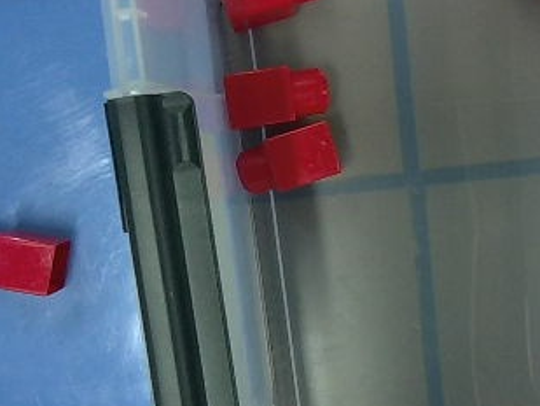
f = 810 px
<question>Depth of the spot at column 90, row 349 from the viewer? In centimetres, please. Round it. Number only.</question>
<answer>50</answer>
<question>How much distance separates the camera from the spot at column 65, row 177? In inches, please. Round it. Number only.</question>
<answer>20</answer>
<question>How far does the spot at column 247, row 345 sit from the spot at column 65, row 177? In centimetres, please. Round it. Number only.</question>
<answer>15</answer>
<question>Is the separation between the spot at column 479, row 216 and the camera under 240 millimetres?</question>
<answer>no</answer>
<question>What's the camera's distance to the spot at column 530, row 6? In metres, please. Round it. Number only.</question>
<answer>0.47</answer>
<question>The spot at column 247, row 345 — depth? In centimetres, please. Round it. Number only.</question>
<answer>46</answer>
